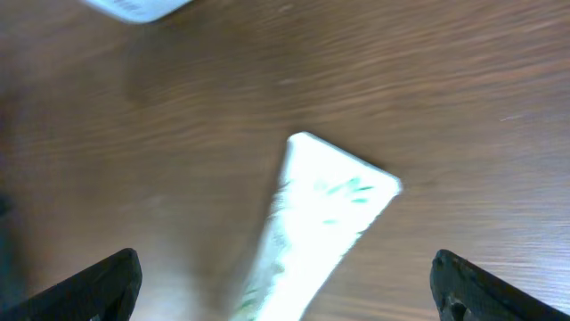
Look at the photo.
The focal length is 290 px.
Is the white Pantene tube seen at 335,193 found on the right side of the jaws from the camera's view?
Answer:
Yes.
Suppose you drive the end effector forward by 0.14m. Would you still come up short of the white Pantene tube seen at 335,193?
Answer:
No.
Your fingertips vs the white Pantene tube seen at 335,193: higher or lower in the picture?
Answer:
Lower.
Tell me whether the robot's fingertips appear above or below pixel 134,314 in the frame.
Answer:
Above.
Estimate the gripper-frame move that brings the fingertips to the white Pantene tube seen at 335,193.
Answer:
Right: 0.038m, down: 0.038m, forward: 0.109m.
